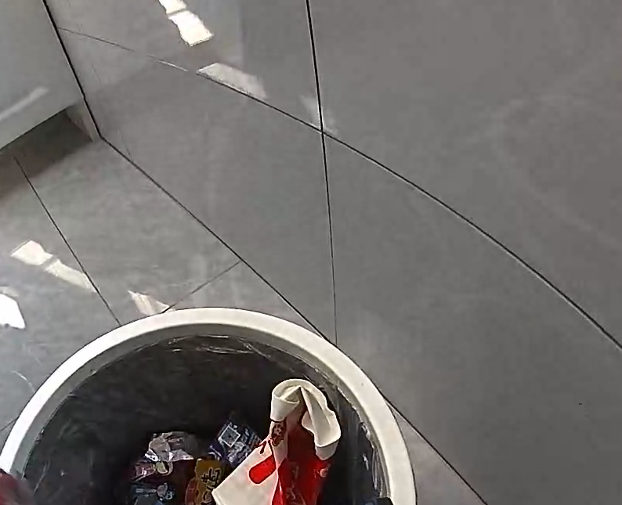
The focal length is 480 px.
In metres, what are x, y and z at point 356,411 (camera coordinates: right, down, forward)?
(0.026, 0.088, 0.258)

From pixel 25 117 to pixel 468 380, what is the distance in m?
0.968

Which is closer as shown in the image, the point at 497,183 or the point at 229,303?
the point at 497,183

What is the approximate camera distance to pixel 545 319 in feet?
0.885

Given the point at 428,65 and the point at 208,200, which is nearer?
the point at 428,65

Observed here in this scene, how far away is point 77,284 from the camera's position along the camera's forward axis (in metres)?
0.710

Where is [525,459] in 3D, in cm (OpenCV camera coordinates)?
(18.5, 16.1, 35.0)

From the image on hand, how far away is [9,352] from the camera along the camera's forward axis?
0.629m

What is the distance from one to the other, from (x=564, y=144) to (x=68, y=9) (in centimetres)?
79.9

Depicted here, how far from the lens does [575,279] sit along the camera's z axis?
0.236 meters

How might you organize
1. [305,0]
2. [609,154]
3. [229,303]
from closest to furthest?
[609,154]
[305,0]
[229,303]

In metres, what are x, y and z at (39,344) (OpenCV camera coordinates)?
(-0.405, 0.119, 0.632)

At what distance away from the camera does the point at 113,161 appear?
0.947 meters

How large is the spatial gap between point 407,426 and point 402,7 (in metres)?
0.438

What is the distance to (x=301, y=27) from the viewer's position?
31.1 centimetres

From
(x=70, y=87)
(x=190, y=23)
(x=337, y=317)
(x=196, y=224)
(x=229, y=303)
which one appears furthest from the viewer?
(x=70, y=87)

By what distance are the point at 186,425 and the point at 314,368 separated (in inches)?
5.75

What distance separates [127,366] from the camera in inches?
11.91

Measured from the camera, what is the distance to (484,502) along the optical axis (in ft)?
1.452

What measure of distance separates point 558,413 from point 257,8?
1.184 ft

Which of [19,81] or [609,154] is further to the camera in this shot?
[19,81]

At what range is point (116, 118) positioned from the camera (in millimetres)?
846

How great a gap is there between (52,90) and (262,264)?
2.127 ft
